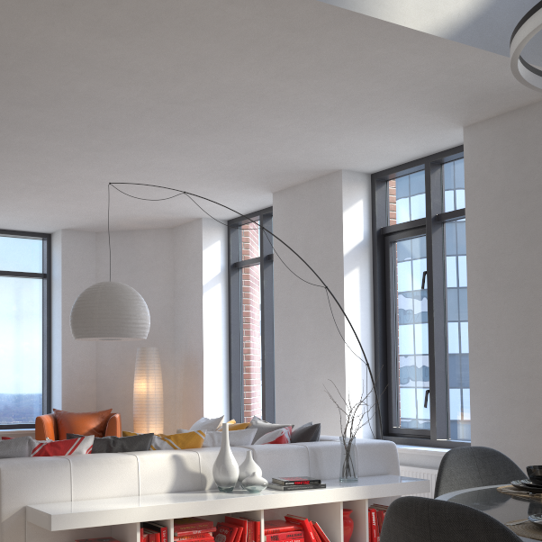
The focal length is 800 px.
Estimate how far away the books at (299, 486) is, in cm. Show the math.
Edge pixels: (267, 486), (325, 485)
True size: about 35.3 cm
Apparent size = sqrt((325 - 267)^2 + (486 - 485)^2) = 58 px
Distance = focal length * true size / apparent size = 800 * 35.3 / 58 = 486.9 cm
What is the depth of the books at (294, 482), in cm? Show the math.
Edge pixels: (271, 483), (321, 482)
True size: about 30.2 cm
Apparent size = sqrt((321 - 271)^2 + (483 - 482)^2) = 50 px
Distance = focal length * true size / apparent size = 800 * 30.2 / 50 = 483.2 cm
